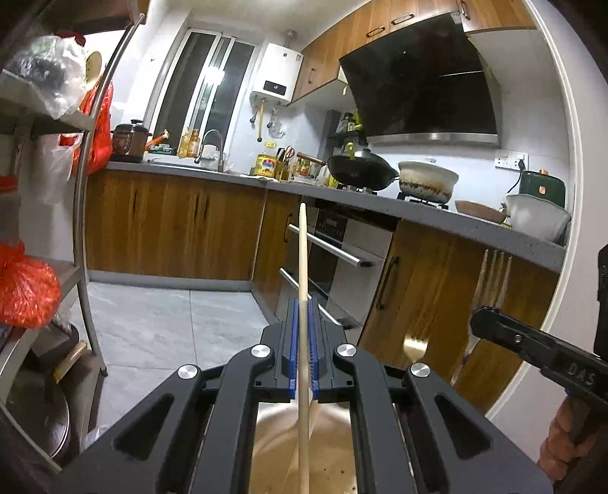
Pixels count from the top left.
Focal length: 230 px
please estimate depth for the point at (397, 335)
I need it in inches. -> Close to 20.7 inches.
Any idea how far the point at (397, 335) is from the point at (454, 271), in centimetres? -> About 22.0 centimetres, straight-line.
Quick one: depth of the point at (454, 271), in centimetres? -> The camera is 41.2 centimetres from the point at (454, 271).
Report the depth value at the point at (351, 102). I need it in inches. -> The camera is 56.1 inches from the point at (351, 102).
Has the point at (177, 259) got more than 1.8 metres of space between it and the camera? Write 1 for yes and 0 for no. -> 0
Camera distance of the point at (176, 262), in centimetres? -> I'd say 133.1 centimetres.
